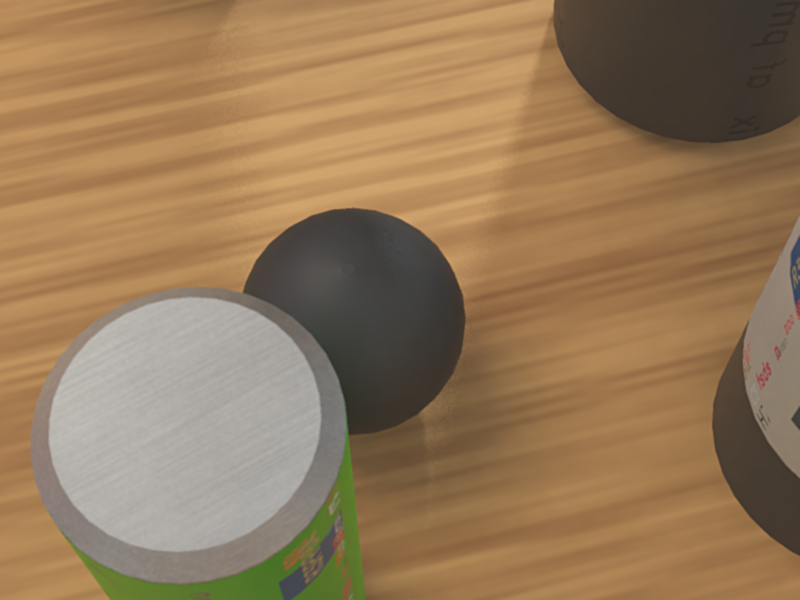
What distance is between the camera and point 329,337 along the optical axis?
0.34 m

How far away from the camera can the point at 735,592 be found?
1.192ft

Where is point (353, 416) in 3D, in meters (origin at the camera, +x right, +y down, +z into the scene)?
(-0.011, 0.028, 0.348)

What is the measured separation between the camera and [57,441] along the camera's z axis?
0.24 metres

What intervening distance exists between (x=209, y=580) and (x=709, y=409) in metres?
0.19

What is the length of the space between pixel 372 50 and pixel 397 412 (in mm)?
133

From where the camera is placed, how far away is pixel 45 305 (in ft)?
1.31

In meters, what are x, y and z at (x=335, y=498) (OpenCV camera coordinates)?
(-0.011, 0.034, 0.247)

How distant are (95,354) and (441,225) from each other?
0.583 ft

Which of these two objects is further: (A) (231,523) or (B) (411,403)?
(B) (411,403)

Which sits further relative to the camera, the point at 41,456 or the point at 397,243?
the point at 397,243

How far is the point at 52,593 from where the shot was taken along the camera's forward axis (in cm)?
36.4

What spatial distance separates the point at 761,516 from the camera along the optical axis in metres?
0.37

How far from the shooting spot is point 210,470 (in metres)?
0.24

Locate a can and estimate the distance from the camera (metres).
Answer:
(200, 453), 0.238 metres

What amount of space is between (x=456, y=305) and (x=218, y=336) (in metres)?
0.12

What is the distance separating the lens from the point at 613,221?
0.41m

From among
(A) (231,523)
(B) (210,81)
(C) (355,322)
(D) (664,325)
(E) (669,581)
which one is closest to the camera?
(A) (231,523)
